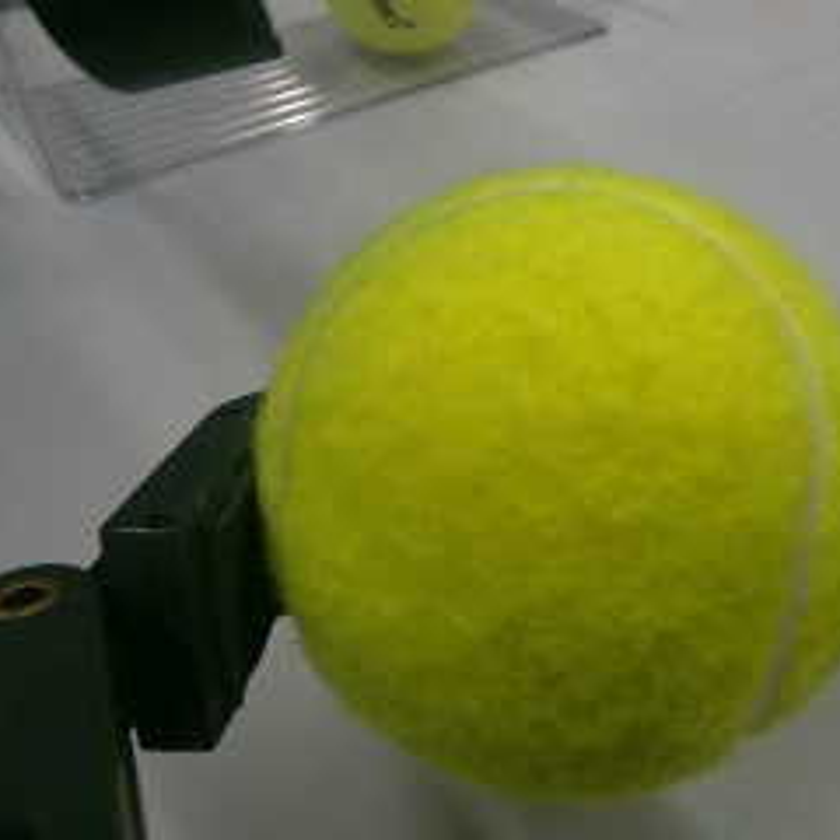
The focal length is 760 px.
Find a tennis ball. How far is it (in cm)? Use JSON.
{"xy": [572, 435], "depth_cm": 4.8}
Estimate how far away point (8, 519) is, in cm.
15.7
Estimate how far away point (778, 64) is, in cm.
32.2
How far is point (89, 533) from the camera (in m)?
0.155
